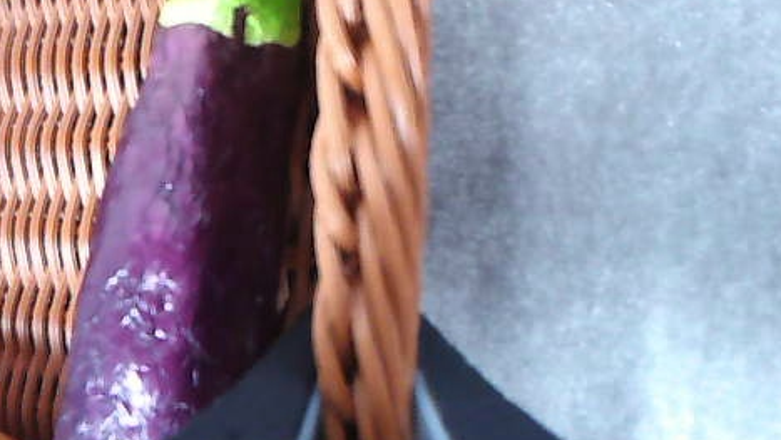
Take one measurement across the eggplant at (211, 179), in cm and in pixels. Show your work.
True size ≈ 3.2 cm
Edge pixels: (113, 162), (286, 192)
Apparent size = √((286 - 113)² + (192 - 162)²) = 176 px
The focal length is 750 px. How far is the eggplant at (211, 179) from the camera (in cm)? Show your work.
Distance = focal length × true size / apparent size = 750 × 3.2 / 176 = 13.6 cm
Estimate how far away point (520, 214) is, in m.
0.155
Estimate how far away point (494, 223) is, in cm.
15.7
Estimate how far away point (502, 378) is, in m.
0.157
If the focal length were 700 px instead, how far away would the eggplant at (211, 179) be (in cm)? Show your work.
Distance = focal length × true size / apparent size = 700 × 3.2 / 176 = 12.7 cm
